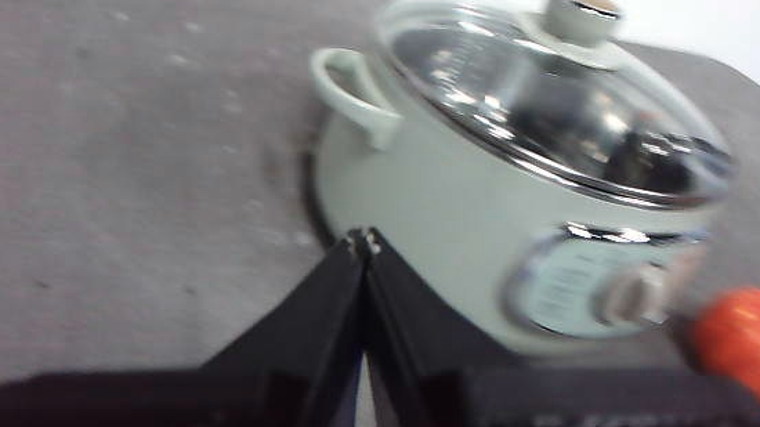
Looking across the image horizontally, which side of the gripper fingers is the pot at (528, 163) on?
right
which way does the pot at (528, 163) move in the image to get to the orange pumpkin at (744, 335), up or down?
down
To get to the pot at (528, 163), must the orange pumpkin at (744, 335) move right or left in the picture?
left
